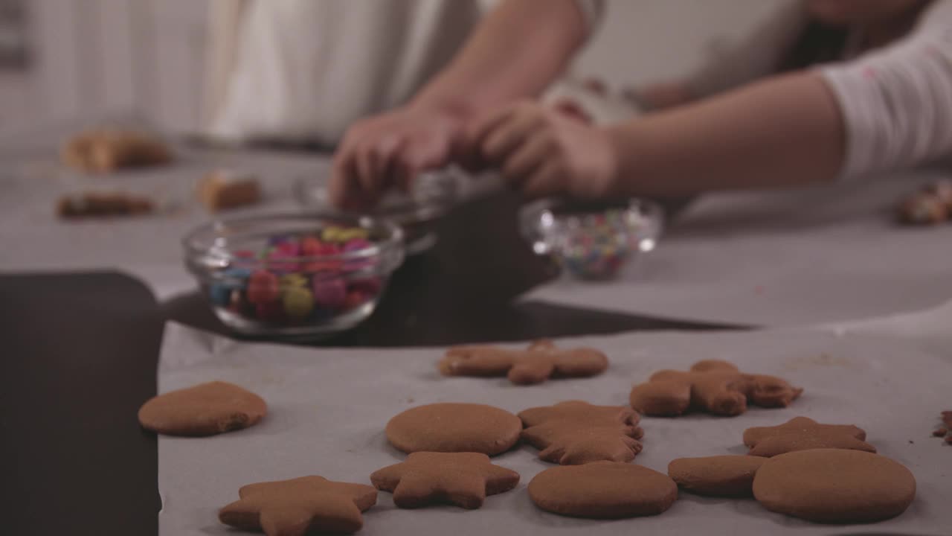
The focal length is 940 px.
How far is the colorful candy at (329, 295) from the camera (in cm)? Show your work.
Opposite edges: (313, 293), (346, 293)
Actual size ~ 2.8 cm
Apparent size = 346 - 313 = 33 px
Distance from the camera = focal length * actual size / apparent size = 940 * 2.8 / 33 = 79.8 cm
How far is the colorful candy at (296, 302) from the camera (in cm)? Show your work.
Opposite edges: (282, 302), (314, 302)
Actual size ~ 2.7 cm
Apparent size = 314 - 282 = 32 px
Distance from the camera = focal length * actual size / apparent size = 940 * 2.7 / 32 = 79.3 cm
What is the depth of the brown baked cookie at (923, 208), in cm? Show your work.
Opposite edges: (895, 210), (951, 210)
Actual size ~ 7.2 cm
Apparent size = 951 - 895 = 56 px
Distance from the camera = focal length * actual size / apparent size = 940 * 7.2 / 56 = 120.9 cm
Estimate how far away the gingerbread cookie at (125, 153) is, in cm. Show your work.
Opposite edges: (62, 151), (172, 151)
Actual size ~ 19.7 cm
Apparent size = 172 - 62 = 110 px
Distance from the camera = focal length * actual size / apparent size = 940 * 19.7 / 110 = 168.3 cm
